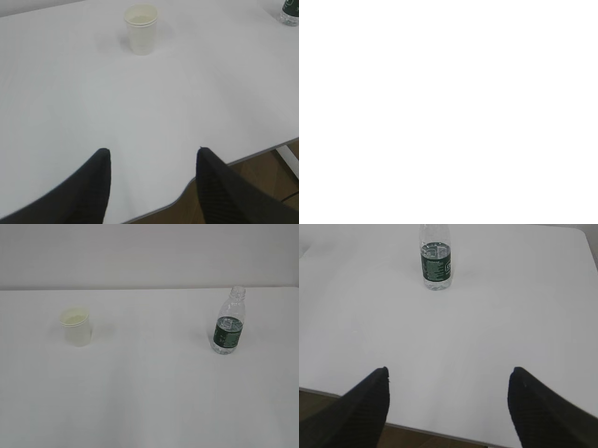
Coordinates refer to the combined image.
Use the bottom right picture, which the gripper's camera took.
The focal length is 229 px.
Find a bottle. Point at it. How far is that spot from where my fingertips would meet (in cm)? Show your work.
Where the fingertips would meet: pixel (447, 375), depth ~ 12.1 cm
Bottle: pixel (436, 259), depth ~ 42.9 cm
Ahead = object depth - fingertip depth = 42.9 - 12.1 = 30.8 cm
Right of the fingertips ~ -2.4 cm
Down from the fingertips ~ -15.3 cm
Total distance = sqrt(ahead**2 + right**2 + down**2) = sqrt(30.8**2 + (-2.4)**2 + (-15.3)**2) = 34.5 cm
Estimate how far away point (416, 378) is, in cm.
36.1
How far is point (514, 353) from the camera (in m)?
0.391
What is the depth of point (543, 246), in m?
0.592
